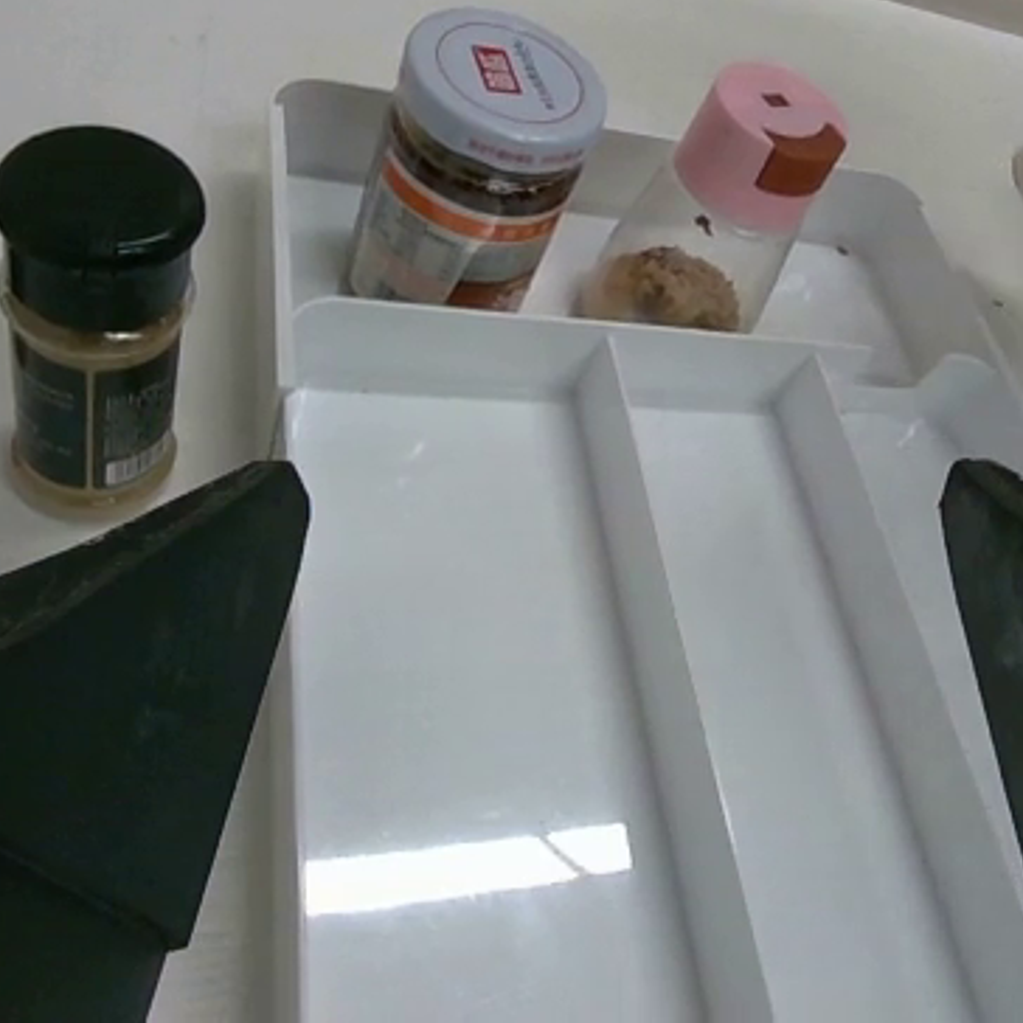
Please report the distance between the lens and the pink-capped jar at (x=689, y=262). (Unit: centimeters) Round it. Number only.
36
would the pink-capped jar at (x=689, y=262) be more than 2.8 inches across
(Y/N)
N
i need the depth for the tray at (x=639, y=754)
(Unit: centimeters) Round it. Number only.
30
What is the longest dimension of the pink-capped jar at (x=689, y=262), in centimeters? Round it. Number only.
9
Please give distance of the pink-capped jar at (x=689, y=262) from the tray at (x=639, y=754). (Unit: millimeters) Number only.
154
